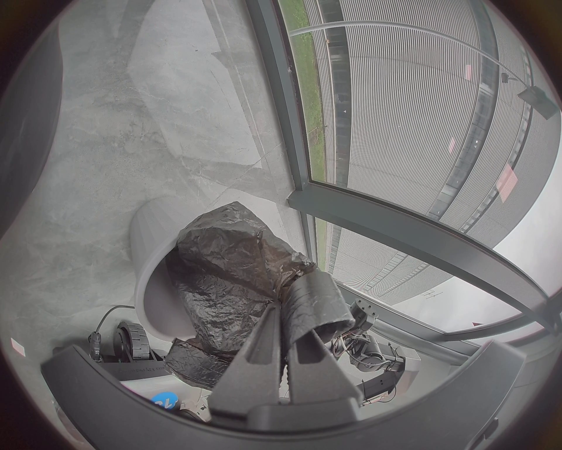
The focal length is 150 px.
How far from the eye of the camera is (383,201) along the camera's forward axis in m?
0.560

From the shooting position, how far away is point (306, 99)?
41.9 centimetres

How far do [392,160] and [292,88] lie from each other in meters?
0.412

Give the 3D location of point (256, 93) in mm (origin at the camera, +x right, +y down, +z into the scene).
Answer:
(-70, -382, 344)

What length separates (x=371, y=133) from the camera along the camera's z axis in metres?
0.404

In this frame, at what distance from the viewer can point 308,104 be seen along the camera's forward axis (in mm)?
434

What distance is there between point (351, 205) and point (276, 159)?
35.5 cm

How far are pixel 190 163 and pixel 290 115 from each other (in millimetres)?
356

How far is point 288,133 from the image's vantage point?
486 mm

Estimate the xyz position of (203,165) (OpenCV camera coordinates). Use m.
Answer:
(-0.190, -0.149, 0.335)

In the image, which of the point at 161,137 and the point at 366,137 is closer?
the point at 161,137

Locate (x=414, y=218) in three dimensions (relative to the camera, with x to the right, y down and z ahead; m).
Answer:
(0.544, -0.029, 0.493)

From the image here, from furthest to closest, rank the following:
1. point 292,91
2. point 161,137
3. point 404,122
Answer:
point 292,91 > point 404,122 > point 161,137

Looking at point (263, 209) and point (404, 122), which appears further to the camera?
point (263, 209)

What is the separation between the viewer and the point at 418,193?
43.9 cm

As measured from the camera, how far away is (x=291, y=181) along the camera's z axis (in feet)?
2.174

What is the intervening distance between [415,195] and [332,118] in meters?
0.421

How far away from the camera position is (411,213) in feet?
1.660

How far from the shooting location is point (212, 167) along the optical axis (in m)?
0.355

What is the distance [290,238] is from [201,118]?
725mm

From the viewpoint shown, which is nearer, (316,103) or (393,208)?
(316,103)

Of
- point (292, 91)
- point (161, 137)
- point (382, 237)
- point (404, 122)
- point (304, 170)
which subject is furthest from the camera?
point (304, 170)

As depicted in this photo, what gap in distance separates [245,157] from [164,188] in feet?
0.788
